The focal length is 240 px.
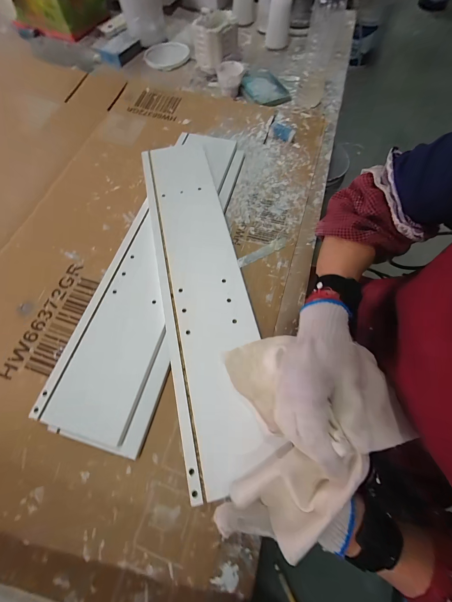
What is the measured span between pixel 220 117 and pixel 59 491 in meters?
0.732

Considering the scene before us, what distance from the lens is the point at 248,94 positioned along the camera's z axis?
587 mm

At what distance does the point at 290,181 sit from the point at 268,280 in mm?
225

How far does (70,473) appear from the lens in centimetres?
29.4

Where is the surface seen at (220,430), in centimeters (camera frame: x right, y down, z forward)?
(-0.6, 14.9, 27.4)

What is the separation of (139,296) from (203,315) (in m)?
0.105

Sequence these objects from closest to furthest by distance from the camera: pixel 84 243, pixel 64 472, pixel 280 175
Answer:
pixel 64 472 → pixel 84 243 → pixel 280 175

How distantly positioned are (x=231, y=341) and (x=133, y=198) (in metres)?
0.349

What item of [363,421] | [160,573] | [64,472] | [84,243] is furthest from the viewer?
[84,243]

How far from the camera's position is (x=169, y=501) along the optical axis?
0.280 metres

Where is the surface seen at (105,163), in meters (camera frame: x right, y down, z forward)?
(-0.251, -0.288, 0.499)

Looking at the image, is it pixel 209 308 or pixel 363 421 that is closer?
pixel 363 421

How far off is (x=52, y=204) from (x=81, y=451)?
0.430 meters

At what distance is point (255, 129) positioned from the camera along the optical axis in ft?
1.750

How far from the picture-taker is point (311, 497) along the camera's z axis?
0.699ft

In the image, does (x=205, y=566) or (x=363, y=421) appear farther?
(x=205, y=566)

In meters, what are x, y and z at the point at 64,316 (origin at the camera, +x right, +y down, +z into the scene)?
(-0.250, 0.024, 0.369)

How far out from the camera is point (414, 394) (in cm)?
25.3

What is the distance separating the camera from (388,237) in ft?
0.885

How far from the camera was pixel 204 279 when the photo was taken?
351 millimetres

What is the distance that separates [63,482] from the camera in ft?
0.952

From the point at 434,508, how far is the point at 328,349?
22.8 centimetres

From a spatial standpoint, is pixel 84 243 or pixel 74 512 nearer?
pixel 74 512
